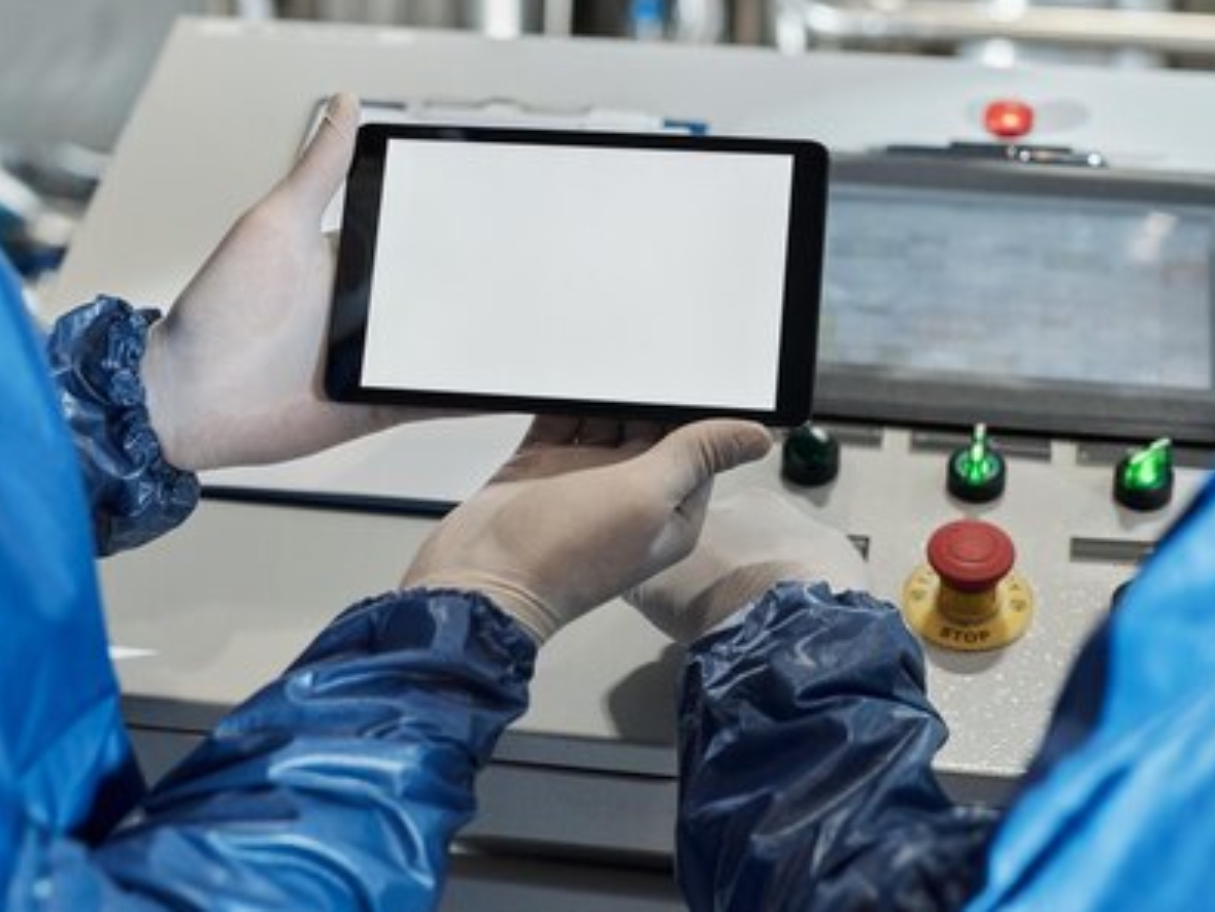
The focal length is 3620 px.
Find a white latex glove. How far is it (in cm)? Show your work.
Pixel: (261, 329)
Edges: (214, 468), (335, 97)
Apparent size = √((335 − 214)² + (468 − 97)²) = 390 px
True size ≈ 16.2 cm
Depth = focal length × true size / apparent size = 3620 × 16.2 / 390 = 150.4 cm
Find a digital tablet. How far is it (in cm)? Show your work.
Pixel: (579, 273)
Edges: (338, 267), (820, 279)
Apparent size = √((820 − 338)² + (279 − 267)²) = 482 px
True size ≈ 19.8 cm
Depth = focal length × true size / apparent size = 3620 × 19.8 / 482 = 148.7 cm
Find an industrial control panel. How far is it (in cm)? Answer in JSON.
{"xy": [925, 394], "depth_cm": 162.7}
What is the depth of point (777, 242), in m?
1.475
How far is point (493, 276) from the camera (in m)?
1.493
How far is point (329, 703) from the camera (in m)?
1.322
